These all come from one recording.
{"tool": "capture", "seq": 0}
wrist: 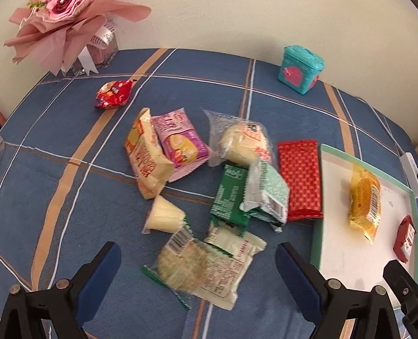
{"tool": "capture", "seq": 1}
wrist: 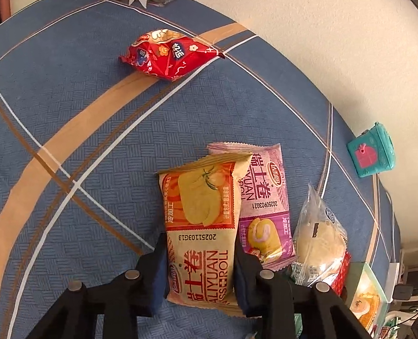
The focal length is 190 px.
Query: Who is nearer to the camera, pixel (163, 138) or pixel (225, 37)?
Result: pixel (163, 138)
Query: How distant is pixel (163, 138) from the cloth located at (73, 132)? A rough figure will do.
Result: 0.07 meters
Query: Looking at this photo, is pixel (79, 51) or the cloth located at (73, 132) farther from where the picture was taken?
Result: pixel (79, 51)
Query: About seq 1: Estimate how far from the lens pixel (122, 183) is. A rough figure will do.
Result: 0.12 meters
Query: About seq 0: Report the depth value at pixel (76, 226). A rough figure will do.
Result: 0.19 meters
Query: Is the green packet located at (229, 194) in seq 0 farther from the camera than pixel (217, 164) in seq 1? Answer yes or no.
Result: yes
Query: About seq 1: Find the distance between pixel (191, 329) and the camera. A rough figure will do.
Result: 0.10 meters
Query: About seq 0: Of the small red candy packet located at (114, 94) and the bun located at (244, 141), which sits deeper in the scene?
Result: the small red candy packet
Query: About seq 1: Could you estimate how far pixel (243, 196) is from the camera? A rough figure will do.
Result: 0.12 meters
